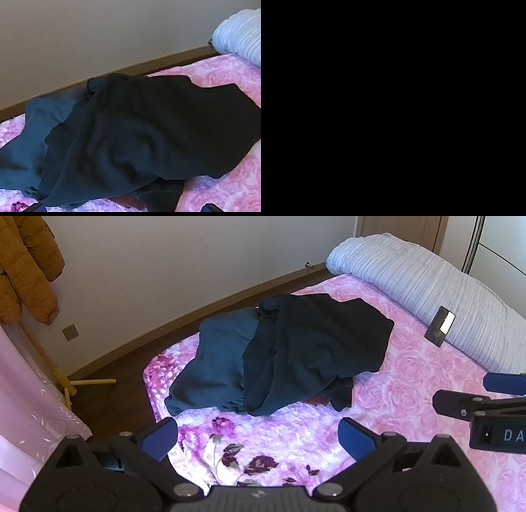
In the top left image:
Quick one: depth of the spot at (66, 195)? 47.9 centimeters
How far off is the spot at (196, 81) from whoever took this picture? 87.2 centimeters
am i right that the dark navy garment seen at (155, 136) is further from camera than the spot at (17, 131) nope
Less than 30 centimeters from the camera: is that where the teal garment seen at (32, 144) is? nope
